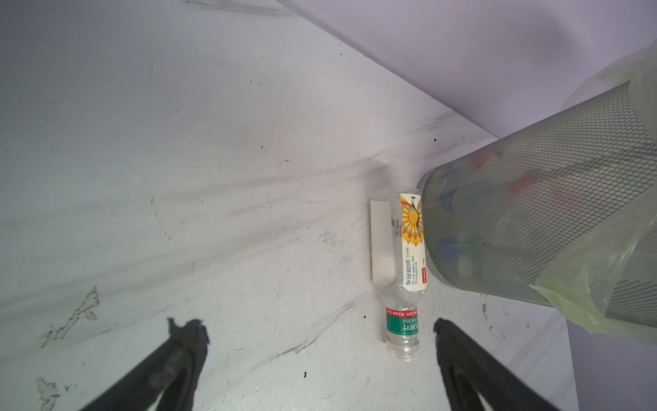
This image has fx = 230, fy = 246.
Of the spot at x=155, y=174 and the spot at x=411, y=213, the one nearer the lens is the spot at x=155, y=174.
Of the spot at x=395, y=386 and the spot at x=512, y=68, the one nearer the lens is the spot at x=395, y=386.
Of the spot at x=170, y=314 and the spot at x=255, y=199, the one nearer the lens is the spot at x=170, y=314.
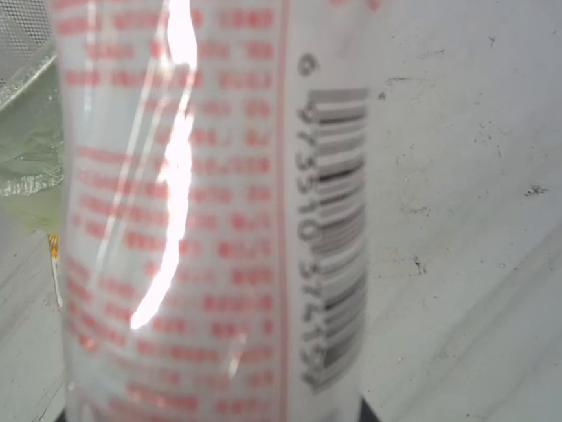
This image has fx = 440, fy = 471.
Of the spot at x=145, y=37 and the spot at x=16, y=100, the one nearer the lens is the spot at x=145, y=37.
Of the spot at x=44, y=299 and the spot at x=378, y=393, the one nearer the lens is the spot at x=378, y=393.
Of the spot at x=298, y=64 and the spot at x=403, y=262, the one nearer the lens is the spot at x=298, y=64.
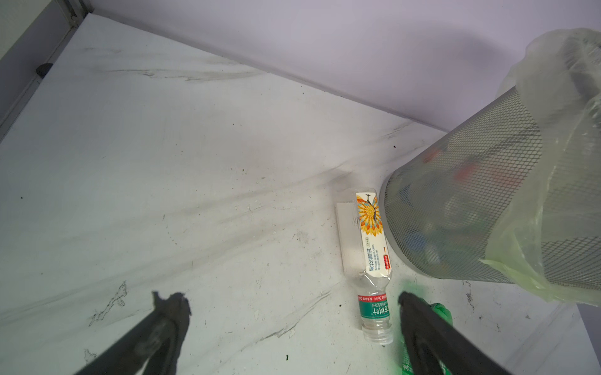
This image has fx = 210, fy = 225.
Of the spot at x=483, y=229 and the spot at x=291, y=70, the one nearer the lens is the spot at x=483, y=229.
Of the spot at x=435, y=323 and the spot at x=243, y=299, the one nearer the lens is the spot at x=435, y=323.
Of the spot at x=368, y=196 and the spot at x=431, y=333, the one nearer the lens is the spot at x=431, y=333.
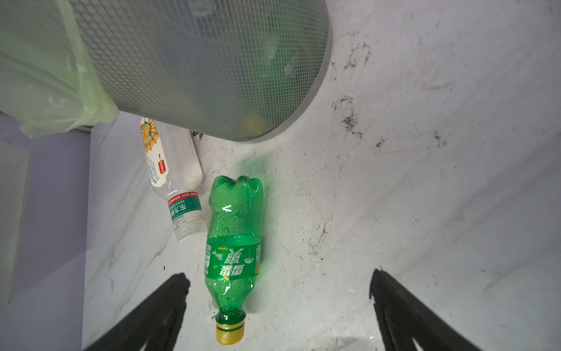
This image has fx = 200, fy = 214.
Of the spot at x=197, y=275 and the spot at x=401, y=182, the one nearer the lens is the spot at x=401, y=182.
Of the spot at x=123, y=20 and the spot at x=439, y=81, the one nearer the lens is the spot at x=123, y=20.
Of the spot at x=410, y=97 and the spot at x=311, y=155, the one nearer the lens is the spot at x=410, y=97.
